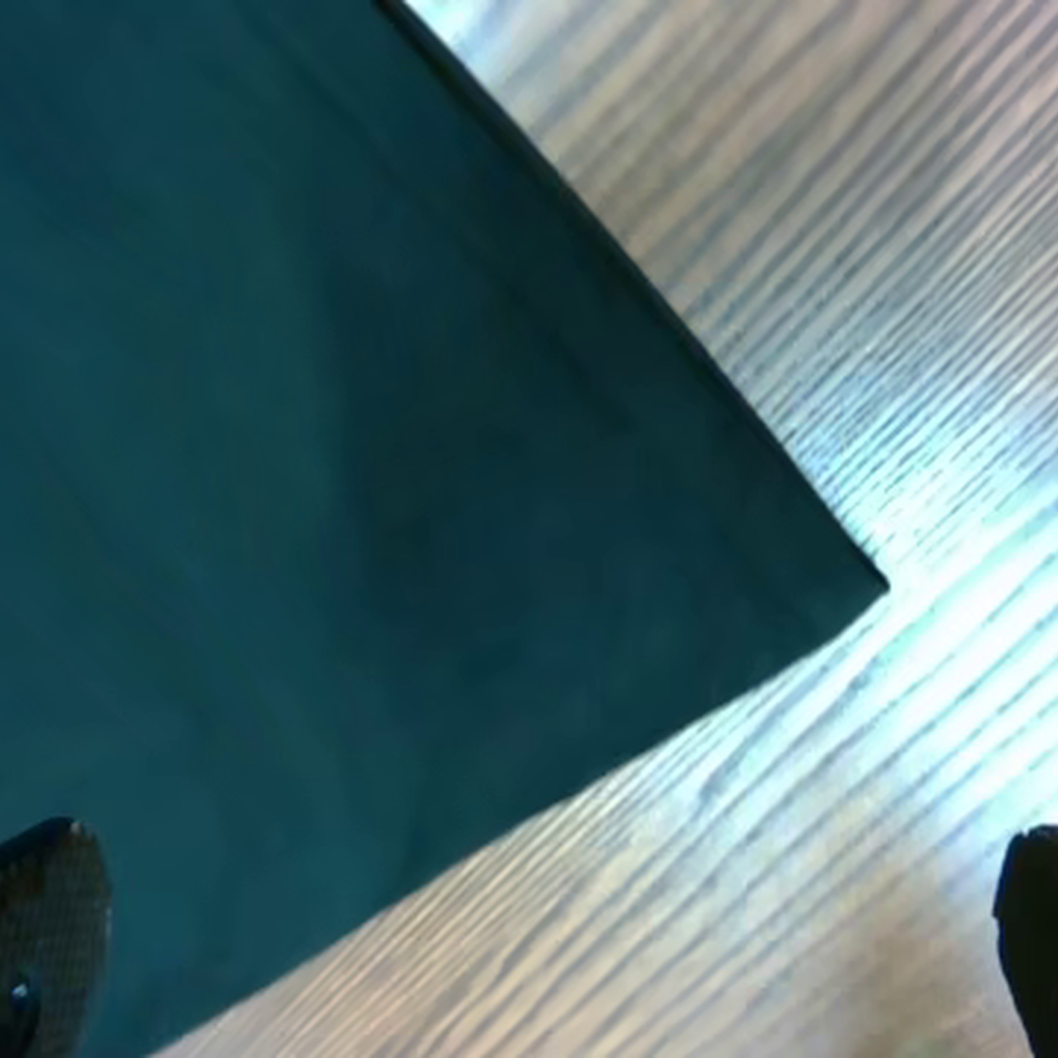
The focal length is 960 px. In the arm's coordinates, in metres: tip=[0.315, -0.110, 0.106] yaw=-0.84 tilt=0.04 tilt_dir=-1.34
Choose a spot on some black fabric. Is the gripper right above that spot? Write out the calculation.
Black fabric: at (216, 512)
Where the gripper would land: (533, 451)
Error right in the image ≈ -0.069 m
Error up in the image ≈ -0.014 m
Image right, in the arm's axes = (cos(yaw), sin(yaw)) = (cos(-0.84), sin(-0.84)) = (0.667, -0.745)
Image up, in the arm's axes = (-sin(yaw), cos(yaw)) = (0.745, 0.667)
Move = error right · image right + error up · image up = -0.069 · (0.667, -0.745) + (-0.014) · (0.745, 0.667) = (-0.056, 0.042) m
Target = tip + move = (0.315, -0.110) + (-0.056, 0.042) = (0.259, -0.068) m
Distance to move = √((-0.056)² + 0.042²) = 0.070 m
Lined up (within 0.02 m)? 0.070 ≥ 0.02, so no
